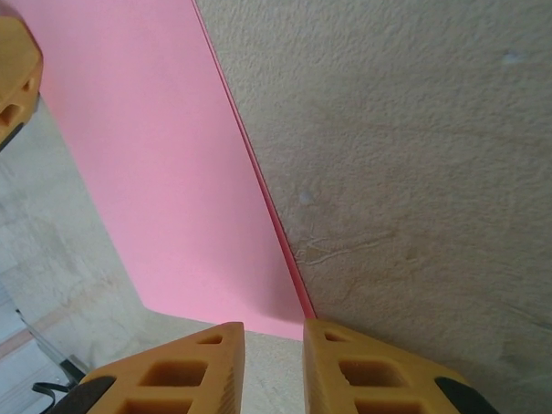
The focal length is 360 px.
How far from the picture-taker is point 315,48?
61 mm

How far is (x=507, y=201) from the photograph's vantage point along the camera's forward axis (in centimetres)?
5.3

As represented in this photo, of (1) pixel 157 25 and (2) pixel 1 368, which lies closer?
(1) pixel 157 25

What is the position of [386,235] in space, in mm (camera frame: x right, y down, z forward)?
(21, 6, 69)

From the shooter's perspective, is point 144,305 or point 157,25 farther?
point 144,305

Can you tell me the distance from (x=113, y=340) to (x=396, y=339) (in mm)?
234

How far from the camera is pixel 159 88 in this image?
0.092m

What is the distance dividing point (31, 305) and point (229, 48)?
50.2 cm

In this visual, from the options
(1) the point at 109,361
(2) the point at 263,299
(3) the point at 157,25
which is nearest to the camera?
(3) the point at 157,25

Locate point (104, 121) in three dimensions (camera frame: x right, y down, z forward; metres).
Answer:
(-0.057, -0.028, 0.118)

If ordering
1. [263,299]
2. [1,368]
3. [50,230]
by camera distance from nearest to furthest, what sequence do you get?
1. [263,299]
2. [50,230]
3. [1,368]

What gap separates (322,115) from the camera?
0.066 meters

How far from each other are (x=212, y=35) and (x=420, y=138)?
46mm

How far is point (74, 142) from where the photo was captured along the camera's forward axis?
14.0 centimetres

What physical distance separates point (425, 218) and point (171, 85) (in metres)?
0.066

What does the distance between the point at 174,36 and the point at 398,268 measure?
69 millimetres

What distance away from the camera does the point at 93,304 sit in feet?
0.789

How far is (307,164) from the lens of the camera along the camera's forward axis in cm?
7.3

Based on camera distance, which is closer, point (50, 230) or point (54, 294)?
point (50, 230)

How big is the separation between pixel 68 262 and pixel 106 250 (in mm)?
77

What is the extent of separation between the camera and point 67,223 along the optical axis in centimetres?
19.5

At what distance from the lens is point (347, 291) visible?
83 mm

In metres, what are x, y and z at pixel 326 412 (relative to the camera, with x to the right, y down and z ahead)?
(0.008, 0.034, 0.059)
